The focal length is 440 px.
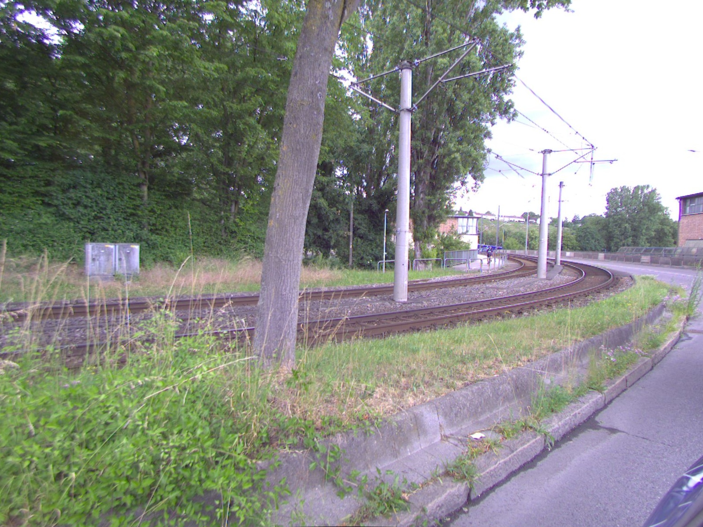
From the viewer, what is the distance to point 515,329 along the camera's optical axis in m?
6.74

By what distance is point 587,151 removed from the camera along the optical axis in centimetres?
2183

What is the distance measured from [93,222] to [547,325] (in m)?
14.8

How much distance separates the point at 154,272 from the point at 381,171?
82.1ft

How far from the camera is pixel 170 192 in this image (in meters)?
18.4

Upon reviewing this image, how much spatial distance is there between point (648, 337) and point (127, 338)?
8.50 metres

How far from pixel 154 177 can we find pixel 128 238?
2608mm

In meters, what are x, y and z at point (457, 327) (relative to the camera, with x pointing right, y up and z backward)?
(1.73, -1.02, -7.20)

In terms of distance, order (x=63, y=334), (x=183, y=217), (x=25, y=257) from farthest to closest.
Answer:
(x=183, y=217) > (x=25, y=257) > (x=63, y=334)

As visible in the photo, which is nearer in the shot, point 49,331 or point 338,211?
point 49,331

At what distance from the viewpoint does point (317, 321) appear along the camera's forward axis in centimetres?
878

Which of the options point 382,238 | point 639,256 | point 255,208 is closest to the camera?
point 255,208

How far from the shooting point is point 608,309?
8888 millimetres

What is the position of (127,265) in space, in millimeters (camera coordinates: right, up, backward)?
(-7331, -55, -14200)

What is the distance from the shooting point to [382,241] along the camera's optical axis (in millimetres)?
31469

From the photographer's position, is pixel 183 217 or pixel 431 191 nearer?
pixel 183 217

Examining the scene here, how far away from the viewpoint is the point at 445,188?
28.3 metres

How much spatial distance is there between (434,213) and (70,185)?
20.0m

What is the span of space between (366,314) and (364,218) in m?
22.0

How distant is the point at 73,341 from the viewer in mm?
6651

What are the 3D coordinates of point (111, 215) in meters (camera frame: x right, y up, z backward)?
(-8.55, 1.64, -15.43)

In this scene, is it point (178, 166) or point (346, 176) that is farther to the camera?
point (346, 176)

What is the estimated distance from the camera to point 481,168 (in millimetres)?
29855
